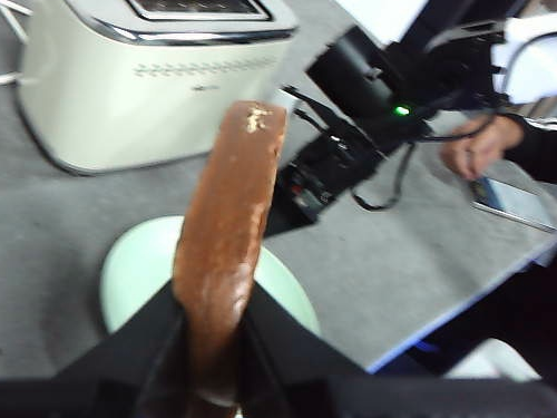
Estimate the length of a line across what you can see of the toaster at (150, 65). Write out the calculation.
Real span ≈ 25.0 cm
Endpoints: (23, 50), (270, 80)
Span in the image = √((270 - 23)² + (80 - 50)²) = 249 px
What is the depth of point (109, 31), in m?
0.394
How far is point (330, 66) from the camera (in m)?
0.467
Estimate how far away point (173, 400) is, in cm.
10.1
